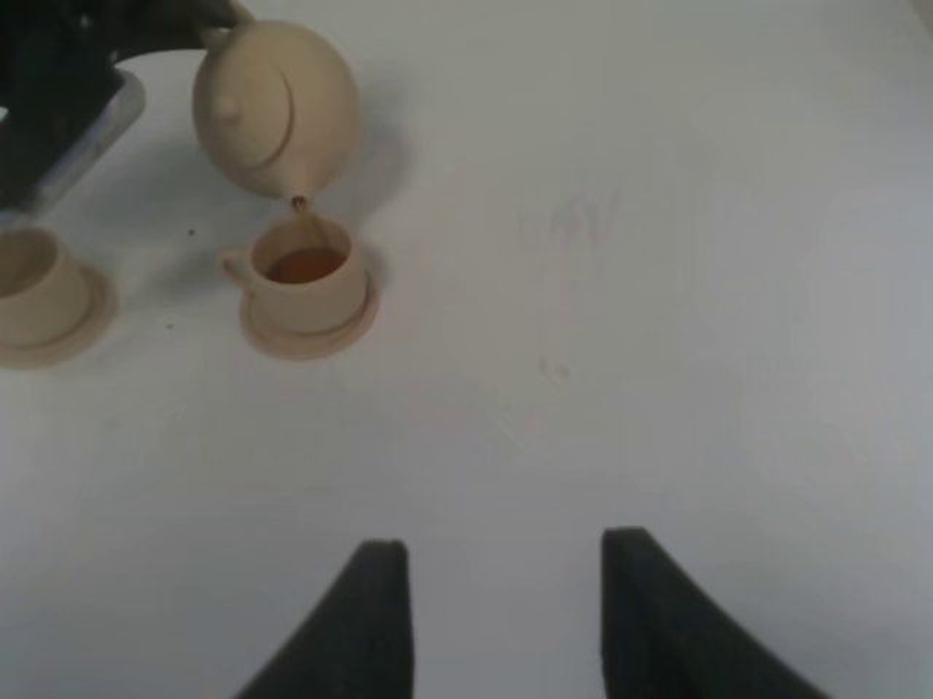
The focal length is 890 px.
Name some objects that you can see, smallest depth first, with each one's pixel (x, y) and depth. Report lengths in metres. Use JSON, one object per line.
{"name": "beige cup", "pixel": [45, 294], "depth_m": 0.448}
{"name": "beige cup", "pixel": [327, 305], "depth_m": 0.452}
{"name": "beige saucer", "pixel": [261, 332], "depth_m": 0.476}
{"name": "beige saucer", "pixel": [104, 305], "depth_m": 0.491}

